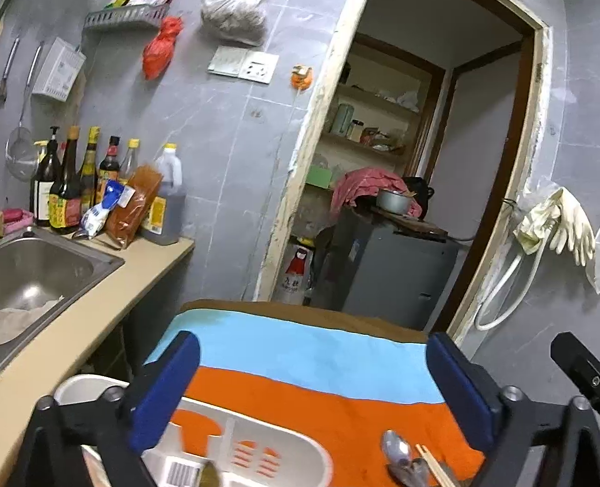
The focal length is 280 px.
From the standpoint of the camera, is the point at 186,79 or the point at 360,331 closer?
the point at 360,331

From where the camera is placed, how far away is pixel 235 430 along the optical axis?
0.171m

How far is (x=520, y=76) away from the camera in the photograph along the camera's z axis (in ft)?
2.310

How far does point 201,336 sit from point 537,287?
0.962 m

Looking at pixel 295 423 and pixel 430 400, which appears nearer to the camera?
pixel 295 423

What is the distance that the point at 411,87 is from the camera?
6.008 feet

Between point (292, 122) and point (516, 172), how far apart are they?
763 millimetres

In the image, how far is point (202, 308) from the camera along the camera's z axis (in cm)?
47.4

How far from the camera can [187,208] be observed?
0.740 metres

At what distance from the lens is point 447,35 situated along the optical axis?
1.492m

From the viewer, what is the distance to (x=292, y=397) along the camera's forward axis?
1.096ft

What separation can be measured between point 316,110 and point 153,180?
44.8 cm

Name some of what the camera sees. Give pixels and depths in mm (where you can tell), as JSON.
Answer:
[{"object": "white plastic utensil basket", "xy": [244, 473], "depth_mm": 184}, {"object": "dark blurred utensil", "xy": [210, 482], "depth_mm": 172}, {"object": "open doorway", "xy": [419, 118], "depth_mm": 1820}, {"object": "grey cabinet", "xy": [392, 275], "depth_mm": 1208}, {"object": "beige counter", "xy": [65, 349]}, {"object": "steel sink", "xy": [19, 280]}]

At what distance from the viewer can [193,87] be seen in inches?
25.31

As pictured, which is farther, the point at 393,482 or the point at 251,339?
the point at 251,339

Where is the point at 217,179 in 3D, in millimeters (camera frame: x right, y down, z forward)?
(-221, -172, 722)

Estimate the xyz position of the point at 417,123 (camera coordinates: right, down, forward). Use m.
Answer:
(0.857, -0.898, 1.835)

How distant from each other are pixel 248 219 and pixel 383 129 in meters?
1.614
